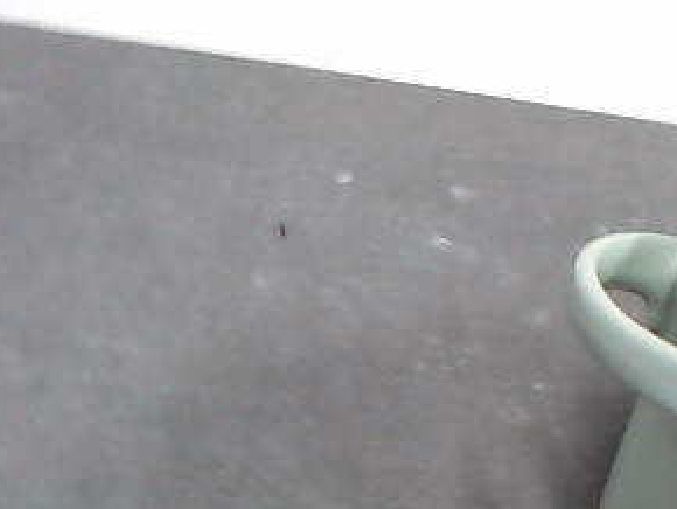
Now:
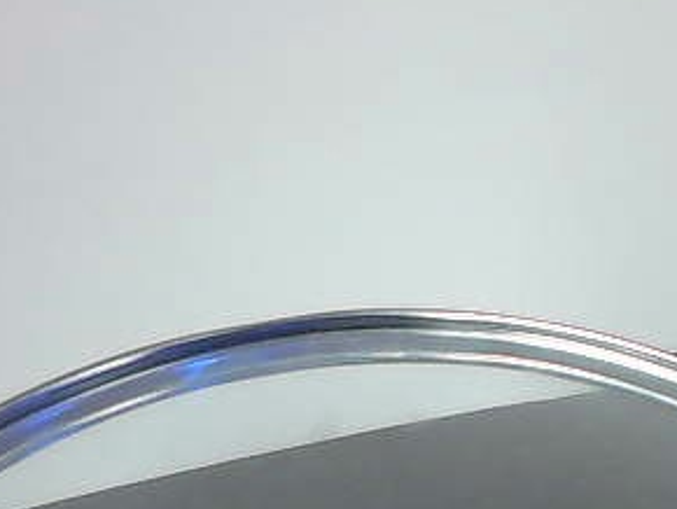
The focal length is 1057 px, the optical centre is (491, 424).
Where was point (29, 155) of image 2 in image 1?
out of view
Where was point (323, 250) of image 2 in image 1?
out of view
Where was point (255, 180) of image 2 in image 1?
out of view
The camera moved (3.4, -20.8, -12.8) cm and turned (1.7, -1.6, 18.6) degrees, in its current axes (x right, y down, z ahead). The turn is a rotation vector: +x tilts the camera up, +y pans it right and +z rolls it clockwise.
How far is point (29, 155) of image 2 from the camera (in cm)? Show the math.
Match in image 1: out of view, so can't triangulate
Depth ~ 69.1 cm
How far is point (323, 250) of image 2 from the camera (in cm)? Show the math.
Match in image 1: out of view, so can't triangulate
Depth ~ 77.2 cm
